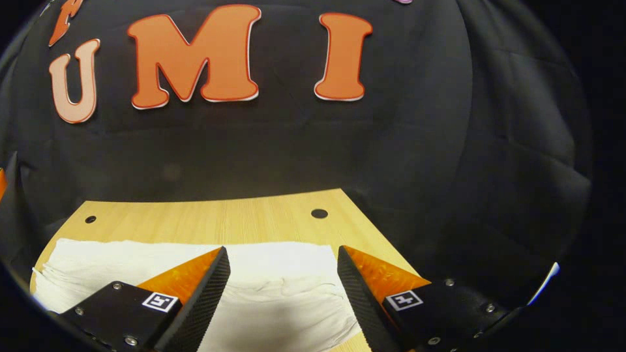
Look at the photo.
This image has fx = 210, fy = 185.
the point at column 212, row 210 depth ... 23.2 inches
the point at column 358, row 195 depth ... 33.5 inches
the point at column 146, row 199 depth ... 21.9 inches
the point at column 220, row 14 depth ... 12.6 inches
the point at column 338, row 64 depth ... 19.7 inches
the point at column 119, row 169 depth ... 18.3 inches
